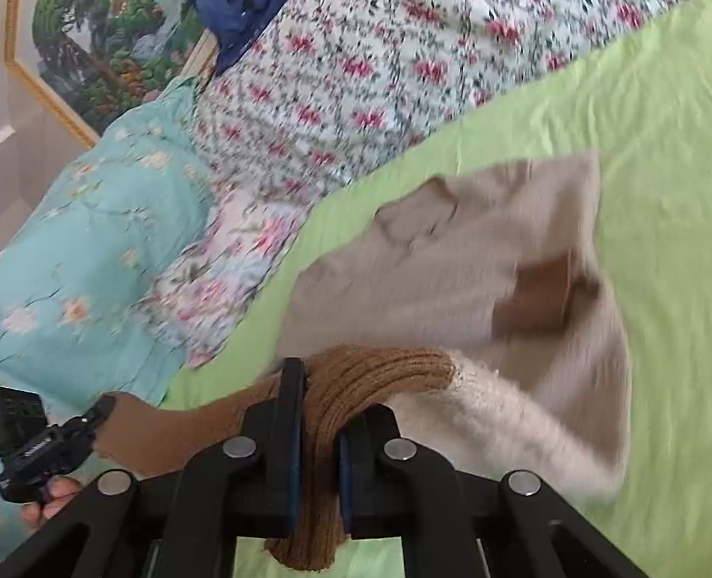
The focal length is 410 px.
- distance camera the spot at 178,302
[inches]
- 31.7 inches
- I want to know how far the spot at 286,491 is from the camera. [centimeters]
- 6.9 centimeters
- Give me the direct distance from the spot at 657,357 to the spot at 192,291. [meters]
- 0.809 meters
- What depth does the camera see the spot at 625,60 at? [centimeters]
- 36.6 centimeters
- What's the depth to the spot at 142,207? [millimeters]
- 784 millimeters
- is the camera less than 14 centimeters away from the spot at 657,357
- nope
